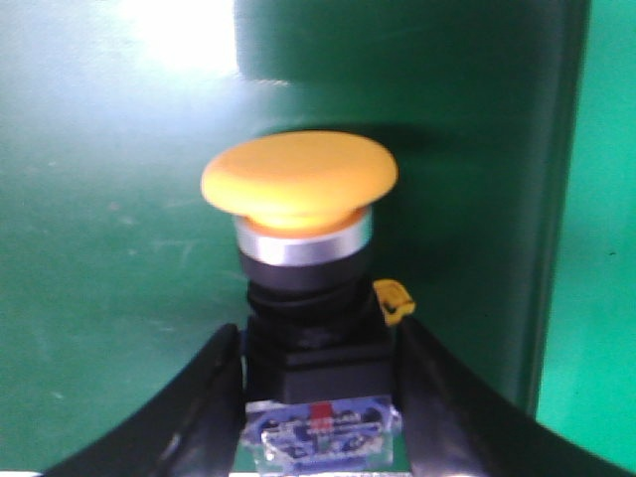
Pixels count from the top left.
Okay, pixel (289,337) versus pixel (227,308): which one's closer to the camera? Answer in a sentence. Of pixel (227,308) and pixel (289,337), the one nearer the lens is pixel (289,337).
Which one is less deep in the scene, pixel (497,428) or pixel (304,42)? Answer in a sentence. Pixel (497,428) and pixel (304,42) differ in depth, and the closer of them is pixel (497,428).
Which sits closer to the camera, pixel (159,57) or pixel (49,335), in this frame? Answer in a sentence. In this photo, of pixel (159,57) and pixel (49,335), the one closer to the camera is pixel (159,57).
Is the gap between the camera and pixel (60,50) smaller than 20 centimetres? Yep.
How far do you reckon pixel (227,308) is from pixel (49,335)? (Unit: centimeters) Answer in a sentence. Measured in 3D, the distance from pixel (227,308) to pixel (49,335) is 5.3 centimetres.
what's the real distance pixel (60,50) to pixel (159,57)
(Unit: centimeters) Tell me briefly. distance from pixel (60,50) to pixel (159,57) is roughly 2.3 centimetres
